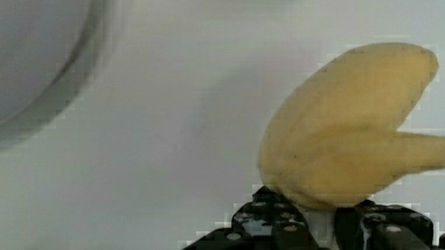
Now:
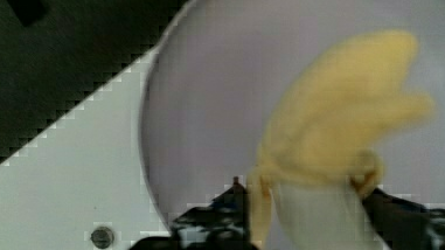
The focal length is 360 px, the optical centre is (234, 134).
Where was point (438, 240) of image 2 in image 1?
on the gripper
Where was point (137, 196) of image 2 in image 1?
out of view
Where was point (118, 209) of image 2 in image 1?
out of view
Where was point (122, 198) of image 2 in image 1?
out of view
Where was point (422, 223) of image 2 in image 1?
on the gripper
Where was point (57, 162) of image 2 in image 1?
out of view
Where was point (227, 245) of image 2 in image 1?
on the gripper
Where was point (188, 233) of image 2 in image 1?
on the gripper
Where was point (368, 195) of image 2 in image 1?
moved
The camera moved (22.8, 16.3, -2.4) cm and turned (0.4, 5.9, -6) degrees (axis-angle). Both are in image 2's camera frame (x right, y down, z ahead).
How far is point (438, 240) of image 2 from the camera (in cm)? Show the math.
Match in image 1: it moves with the camera, so can't triangulate
Depth by eye ≈ 11.4 cm
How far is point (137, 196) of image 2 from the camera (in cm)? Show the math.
Match in image 1: out of view, so can't triangulate
Depth by eye ≈ 24.5 cm
